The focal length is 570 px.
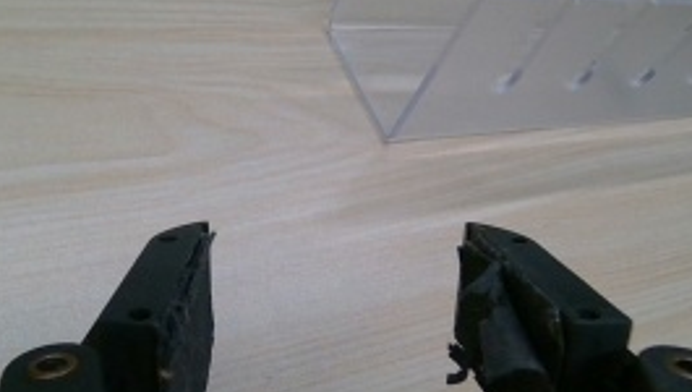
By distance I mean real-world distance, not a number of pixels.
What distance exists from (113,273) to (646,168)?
0.239 meters

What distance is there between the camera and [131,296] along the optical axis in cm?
7.6

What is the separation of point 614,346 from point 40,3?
0.214 meters

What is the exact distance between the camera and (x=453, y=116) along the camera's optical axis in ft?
0.733

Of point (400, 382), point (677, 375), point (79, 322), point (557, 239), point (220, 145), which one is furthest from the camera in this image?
point (557, 239)

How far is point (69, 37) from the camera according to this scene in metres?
0.198

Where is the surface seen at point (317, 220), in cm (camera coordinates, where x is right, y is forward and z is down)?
(-1.0, 19.0, 0.8)

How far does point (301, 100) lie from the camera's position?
0.724 ft

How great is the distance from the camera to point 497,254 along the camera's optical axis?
0.315 feet

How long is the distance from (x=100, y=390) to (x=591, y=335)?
6.1 centimetres

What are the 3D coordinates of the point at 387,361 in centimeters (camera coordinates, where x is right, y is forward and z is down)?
(1.2, 16.8, 5.0)

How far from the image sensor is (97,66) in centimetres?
19.4

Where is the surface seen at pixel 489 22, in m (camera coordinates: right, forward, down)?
(0.043, 0.182, -0.053)

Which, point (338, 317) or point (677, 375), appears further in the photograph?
point (338, 317)

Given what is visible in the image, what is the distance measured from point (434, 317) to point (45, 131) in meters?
0.137

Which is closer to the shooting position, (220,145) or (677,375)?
(677,375)

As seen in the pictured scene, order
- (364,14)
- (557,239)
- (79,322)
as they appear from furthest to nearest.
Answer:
(364,14) → (557,239) → (79,322)

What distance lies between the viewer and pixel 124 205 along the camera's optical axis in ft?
0.546

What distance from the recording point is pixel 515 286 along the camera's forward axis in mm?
89

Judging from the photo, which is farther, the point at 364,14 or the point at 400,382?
the point at 364,14

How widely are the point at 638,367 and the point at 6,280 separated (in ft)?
0.469

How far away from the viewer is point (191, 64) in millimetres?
212

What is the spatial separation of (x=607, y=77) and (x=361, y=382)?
0.531 feet
